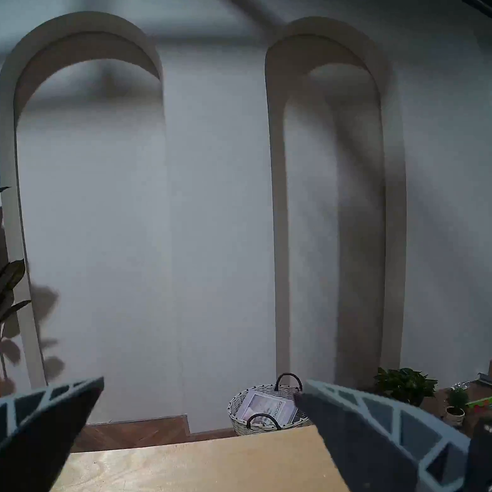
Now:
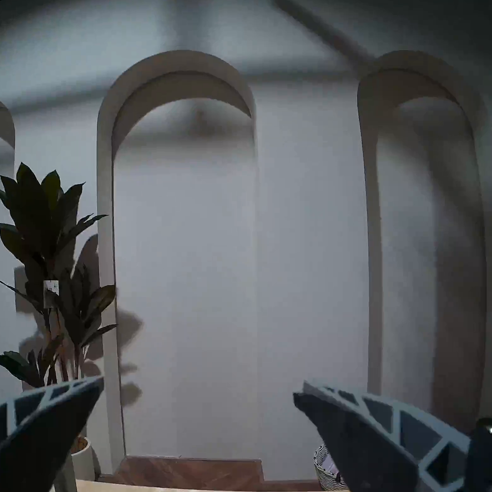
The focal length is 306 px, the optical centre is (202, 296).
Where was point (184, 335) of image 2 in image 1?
[102, 306]
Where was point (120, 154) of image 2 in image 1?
[22, 121]
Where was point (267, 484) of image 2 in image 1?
[192, 436]
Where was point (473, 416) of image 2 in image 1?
[376, 364]
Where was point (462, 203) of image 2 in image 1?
[365, 168]
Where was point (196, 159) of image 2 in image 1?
[104, 124]
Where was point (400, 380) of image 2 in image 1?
[306, 332]
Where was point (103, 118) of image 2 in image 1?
[3, 84]
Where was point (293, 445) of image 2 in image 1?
[213, 399]
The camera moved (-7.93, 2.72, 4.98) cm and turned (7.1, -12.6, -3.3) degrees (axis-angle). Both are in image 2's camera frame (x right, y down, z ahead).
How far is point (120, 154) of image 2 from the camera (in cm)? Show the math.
In image 1: (22, 121)
Lens distortion: too large to triangulate
Estimated depth ≈ 165.8 cm
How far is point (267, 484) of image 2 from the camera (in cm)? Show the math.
In image 1: (192, 436)
Lens distortion: too large to triangulate
Estimated depth ≈ 144.8 cm
